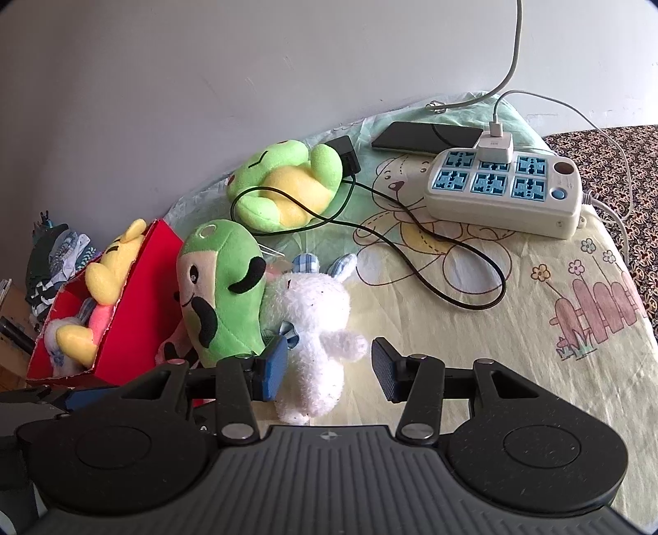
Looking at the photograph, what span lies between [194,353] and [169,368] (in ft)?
0.515

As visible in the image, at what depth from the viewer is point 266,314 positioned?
23.1 centimetres

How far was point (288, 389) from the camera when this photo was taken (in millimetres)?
213

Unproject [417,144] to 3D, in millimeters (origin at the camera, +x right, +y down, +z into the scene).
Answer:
(122, -173, 398)

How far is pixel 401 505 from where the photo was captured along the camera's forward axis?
0.037 m

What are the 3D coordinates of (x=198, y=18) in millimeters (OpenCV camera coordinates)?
(-235, -444, 375)

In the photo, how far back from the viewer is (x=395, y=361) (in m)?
0.101

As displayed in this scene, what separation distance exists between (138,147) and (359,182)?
551mm

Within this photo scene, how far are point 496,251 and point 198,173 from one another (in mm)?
633

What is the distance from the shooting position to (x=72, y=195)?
0.689 meters

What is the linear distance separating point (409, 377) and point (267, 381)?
48 millimetres

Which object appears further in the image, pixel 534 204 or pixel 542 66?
pixel 542 66

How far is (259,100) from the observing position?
1.679 ft

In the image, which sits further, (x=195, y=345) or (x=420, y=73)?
(x=420, y=73)

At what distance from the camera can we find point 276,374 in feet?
0.357

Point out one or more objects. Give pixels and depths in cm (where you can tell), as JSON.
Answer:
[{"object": "white rabbit plush", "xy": [313, 329], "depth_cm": 22.5}, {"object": "black cable", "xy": [452, 268]}]

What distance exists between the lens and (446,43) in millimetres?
396
